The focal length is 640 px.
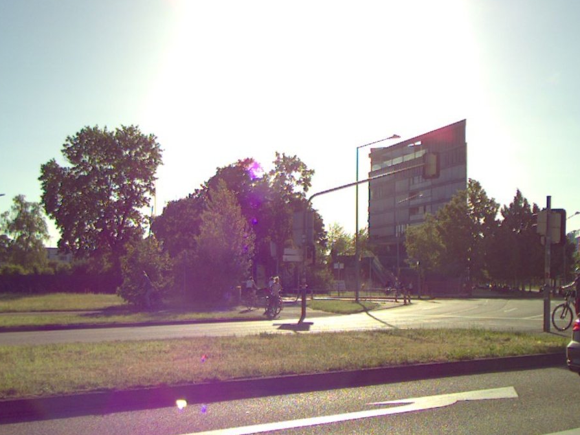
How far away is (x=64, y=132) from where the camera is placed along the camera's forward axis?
253 feet

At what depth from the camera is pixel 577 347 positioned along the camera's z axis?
7287 millimetres

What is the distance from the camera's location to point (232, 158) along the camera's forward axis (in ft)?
258

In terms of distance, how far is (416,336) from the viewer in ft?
42.8

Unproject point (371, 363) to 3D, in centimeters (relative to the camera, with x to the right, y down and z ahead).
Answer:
(112, 195, 888)

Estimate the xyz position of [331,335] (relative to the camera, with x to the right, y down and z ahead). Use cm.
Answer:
(78, 220, 1234)

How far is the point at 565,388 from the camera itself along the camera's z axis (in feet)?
26.9

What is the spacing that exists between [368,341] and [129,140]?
224ft

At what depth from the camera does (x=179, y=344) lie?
10.5 meters

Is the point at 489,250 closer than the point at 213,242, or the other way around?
the point at 213,242

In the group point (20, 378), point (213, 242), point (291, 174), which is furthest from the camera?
point (291, 174)

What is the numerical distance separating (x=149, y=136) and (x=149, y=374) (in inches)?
2909

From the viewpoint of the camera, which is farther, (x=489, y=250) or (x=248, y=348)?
(x=489, y=250)

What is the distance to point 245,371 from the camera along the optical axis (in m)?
7.84

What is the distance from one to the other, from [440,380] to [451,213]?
7164 centimetres

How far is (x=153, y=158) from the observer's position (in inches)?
3045

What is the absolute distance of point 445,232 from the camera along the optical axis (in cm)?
7538

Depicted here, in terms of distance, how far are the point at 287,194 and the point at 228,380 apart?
6280 cm

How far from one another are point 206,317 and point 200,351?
528 inches

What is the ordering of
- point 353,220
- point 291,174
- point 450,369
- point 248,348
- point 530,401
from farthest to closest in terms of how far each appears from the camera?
point 291,174
point 353,220
point 248,348
point 450,369
point 530,401

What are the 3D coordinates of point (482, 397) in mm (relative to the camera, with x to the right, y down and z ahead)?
(2207, 2011, 7457)

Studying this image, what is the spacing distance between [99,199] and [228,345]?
6665 cm

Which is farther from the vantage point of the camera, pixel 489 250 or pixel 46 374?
pixel 489 250
